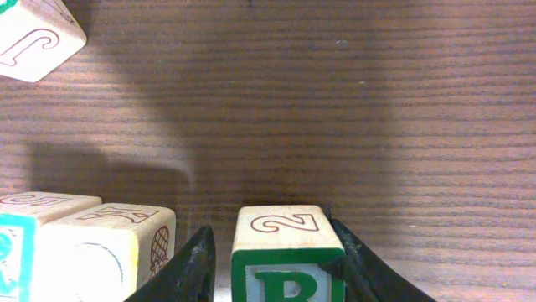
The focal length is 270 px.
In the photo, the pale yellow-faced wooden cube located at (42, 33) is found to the left of the gripper.
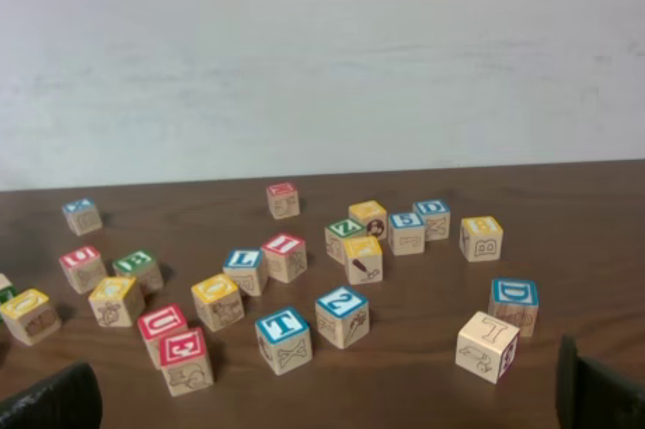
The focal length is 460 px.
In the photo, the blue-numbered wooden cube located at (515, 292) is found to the right of the gripper.
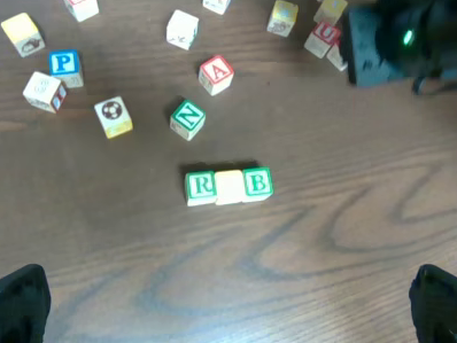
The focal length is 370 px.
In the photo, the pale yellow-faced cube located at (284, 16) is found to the right of the gripper.
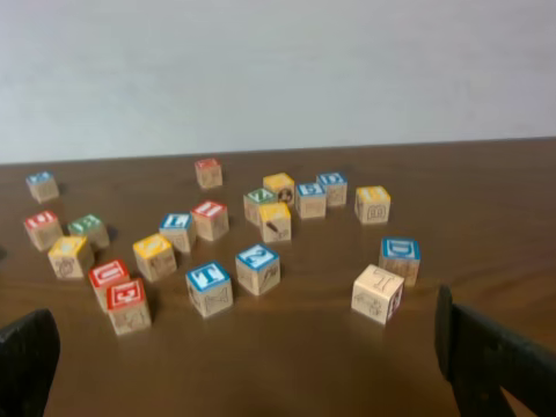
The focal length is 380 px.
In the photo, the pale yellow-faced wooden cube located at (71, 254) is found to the left of the gripper.
